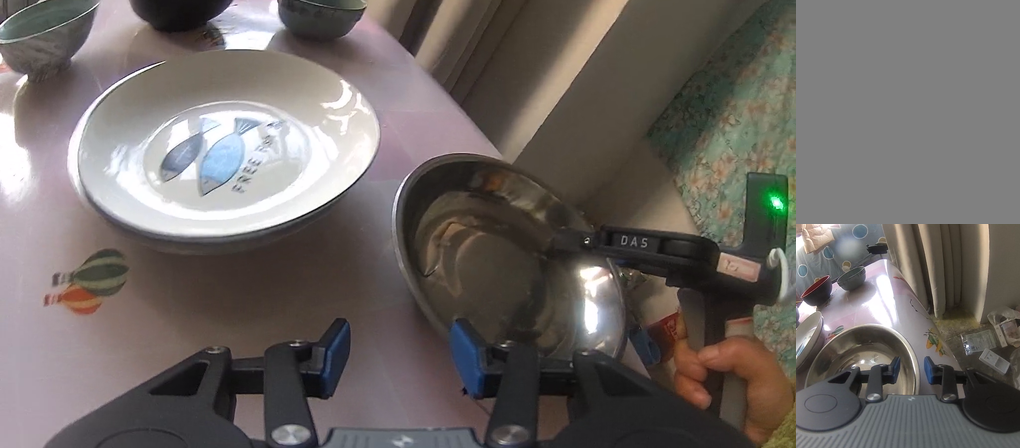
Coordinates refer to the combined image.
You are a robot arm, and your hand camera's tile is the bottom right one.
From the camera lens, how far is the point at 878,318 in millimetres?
280

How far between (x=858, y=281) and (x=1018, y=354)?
0.821m

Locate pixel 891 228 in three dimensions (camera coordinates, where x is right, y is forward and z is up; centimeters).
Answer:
(-9.7, 51.8, 57.8)

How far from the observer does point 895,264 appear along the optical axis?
2.381 feet

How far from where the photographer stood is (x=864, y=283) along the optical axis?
43.7 centimetres

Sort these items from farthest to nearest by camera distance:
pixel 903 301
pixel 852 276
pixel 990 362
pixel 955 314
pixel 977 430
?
pixel 955 314 > pixel 990 362 > pixel 852 276 > pixel 903 301 > pixel 977 430

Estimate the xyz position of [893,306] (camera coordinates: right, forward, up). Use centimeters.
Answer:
(-3.3, 29.8, 7.0)

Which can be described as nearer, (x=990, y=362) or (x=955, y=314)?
(x=990, y=362)

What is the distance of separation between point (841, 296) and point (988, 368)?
77.0 cm

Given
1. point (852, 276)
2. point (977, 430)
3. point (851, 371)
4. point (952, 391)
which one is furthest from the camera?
point (852, 276)

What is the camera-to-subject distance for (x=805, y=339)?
291 millimetres

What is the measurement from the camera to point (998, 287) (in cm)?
53.4

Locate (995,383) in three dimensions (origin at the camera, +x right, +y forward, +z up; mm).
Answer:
(53, 63, -30)

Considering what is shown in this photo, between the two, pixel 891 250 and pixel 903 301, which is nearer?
pixel 903 301

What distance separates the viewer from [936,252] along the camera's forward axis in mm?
536

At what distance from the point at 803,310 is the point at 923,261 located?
0.725m

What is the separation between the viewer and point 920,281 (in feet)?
2.567

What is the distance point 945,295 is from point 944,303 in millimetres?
63

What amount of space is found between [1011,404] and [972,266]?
2.383ft

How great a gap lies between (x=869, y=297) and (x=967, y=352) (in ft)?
1.966

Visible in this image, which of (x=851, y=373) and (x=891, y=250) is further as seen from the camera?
(x=891, y=250)

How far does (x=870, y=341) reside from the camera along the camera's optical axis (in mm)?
190

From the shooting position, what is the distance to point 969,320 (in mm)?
826
